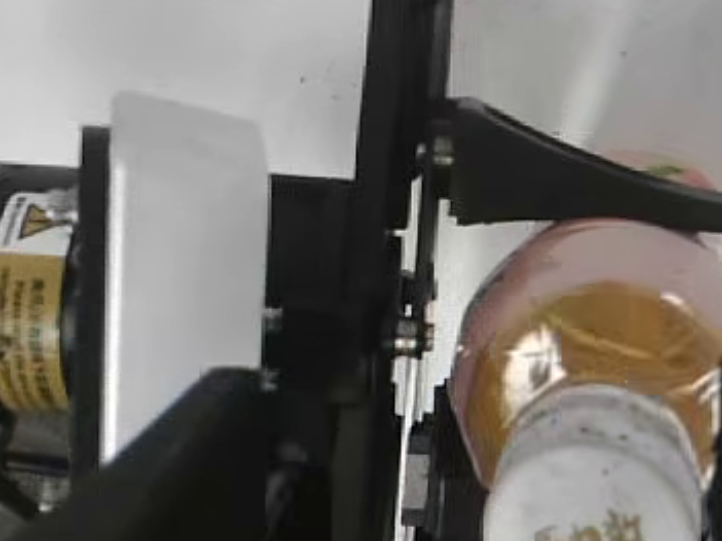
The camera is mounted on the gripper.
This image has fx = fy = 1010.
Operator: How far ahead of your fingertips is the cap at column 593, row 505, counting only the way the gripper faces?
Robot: 0.3 inches
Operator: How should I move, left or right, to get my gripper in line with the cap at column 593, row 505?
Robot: Right
